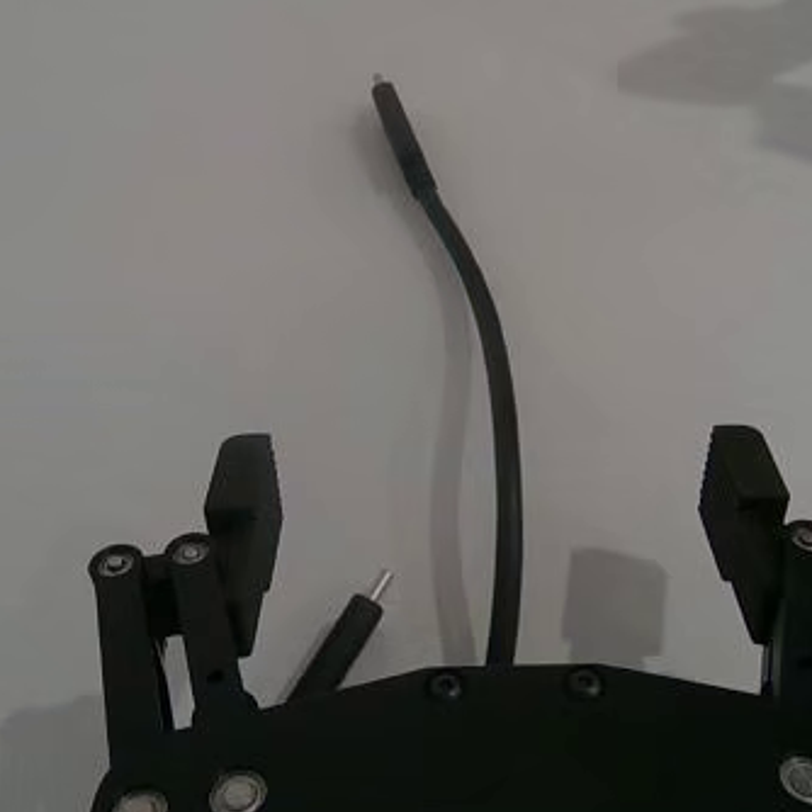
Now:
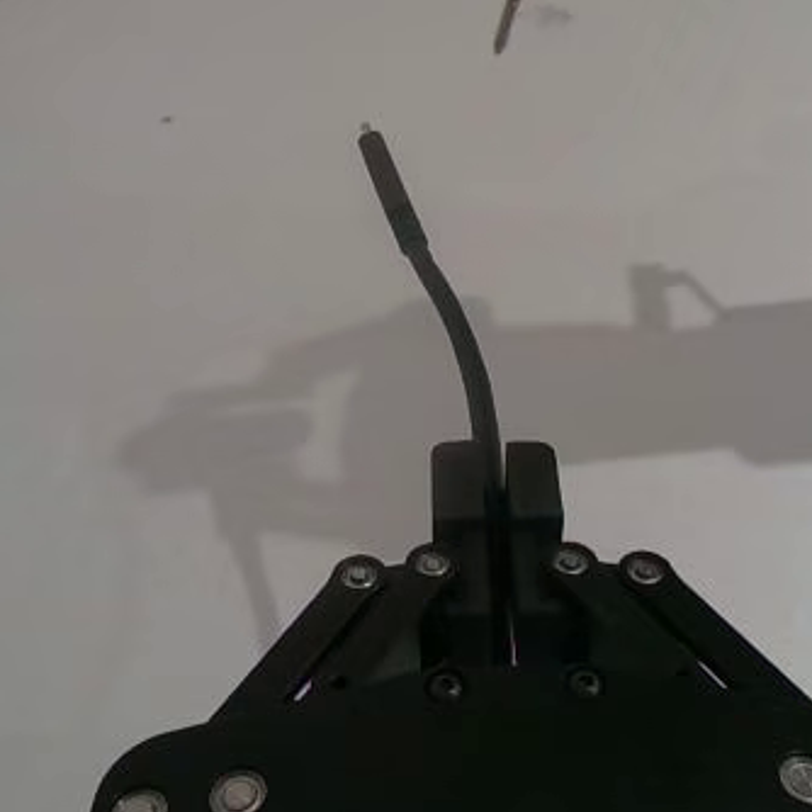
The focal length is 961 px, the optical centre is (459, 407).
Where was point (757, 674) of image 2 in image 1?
on the gripper
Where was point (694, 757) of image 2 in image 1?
on the gripper
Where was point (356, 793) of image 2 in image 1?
on the gripper
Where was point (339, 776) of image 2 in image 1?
on the gripper
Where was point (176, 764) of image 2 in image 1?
on the gripper
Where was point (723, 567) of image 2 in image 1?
out of view
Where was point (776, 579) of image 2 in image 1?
out of view
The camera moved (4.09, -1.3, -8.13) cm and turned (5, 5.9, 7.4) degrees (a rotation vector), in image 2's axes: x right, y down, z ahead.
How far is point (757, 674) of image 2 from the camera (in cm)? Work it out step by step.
Same point in image 1: it moves with the camera, so can't triangulate
Depth by eye ≈ 13.1 cm
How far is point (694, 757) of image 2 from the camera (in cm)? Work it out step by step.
Same point in image 1: it moves with the camera, so can't triangulate
Depth by eye ≈ 10.3 cm
